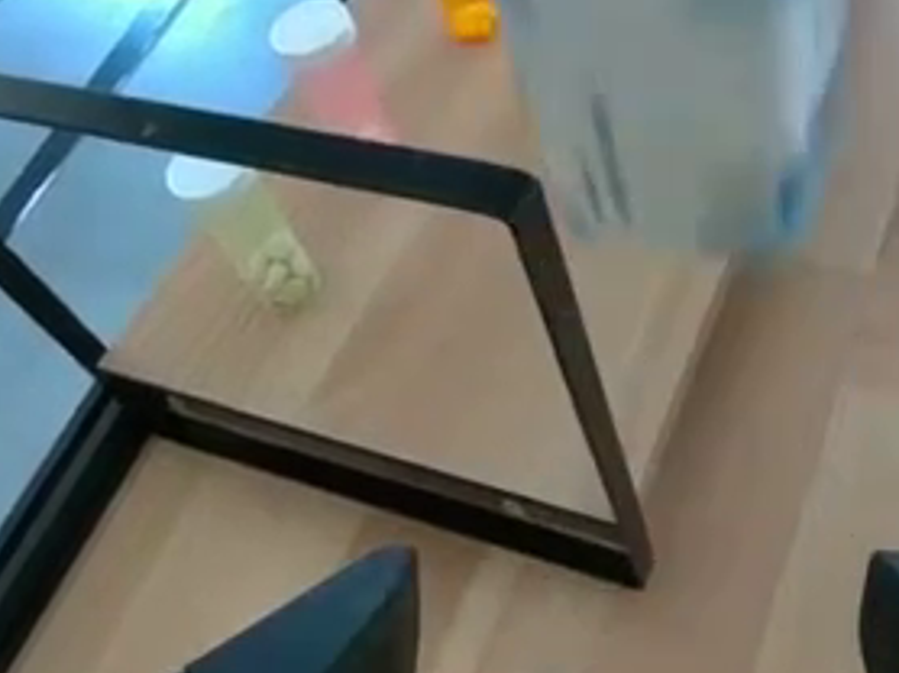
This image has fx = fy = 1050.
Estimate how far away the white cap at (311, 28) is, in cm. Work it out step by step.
True size ≈ 2.6 cm
Opposite edges: (273, 44), (348, 14)
Apparent size = √((348 − 273)² + (44 − 14)²) = 81 px
Depth = focal length × true size / apparent size = 1050 × 2.6 / 81 = 33.7 cm
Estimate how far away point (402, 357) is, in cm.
34.4
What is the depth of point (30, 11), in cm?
205.9
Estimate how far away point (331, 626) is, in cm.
8.5
